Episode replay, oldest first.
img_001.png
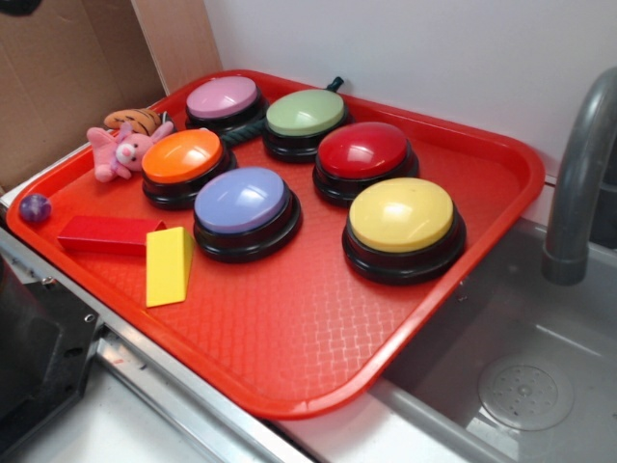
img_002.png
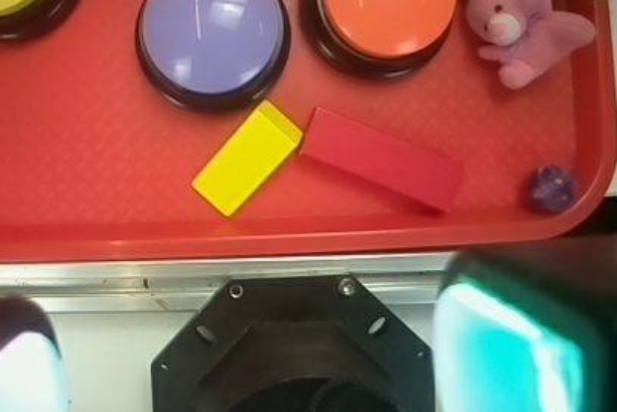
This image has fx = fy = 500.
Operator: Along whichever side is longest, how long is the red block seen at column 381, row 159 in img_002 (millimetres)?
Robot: 91 mm
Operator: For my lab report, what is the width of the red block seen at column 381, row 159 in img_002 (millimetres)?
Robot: 27 mm
